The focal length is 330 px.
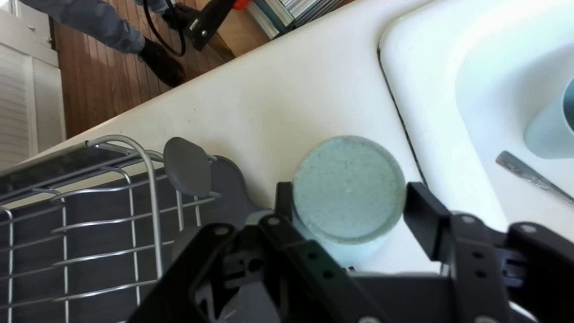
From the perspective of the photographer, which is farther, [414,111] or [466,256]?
[414,111]

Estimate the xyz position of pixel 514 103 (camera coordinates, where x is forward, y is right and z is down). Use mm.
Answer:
(415, 284, -77)

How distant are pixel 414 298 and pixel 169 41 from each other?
162.2 cm

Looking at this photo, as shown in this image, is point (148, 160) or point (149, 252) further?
point (149, 252)

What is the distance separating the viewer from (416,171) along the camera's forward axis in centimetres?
28.4

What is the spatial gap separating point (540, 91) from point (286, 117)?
1.050 ft

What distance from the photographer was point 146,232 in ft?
1.03

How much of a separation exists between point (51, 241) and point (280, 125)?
276 mm

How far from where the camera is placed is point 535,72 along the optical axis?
0.37m

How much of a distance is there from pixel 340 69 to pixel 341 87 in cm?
1.8

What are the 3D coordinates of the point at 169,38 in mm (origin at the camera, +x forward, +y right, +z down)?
(1487, -543, -569)

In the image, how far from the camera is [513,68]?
0.35m

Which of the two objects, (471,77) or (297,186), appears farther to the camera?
(471,77)

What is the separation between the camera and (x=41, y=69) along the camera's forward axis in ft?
5.41

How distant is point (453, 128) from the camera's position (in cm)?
27.0

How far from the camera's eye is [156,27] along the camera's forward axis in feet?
4.97

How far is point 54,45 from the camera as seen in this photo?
1777 millimetres
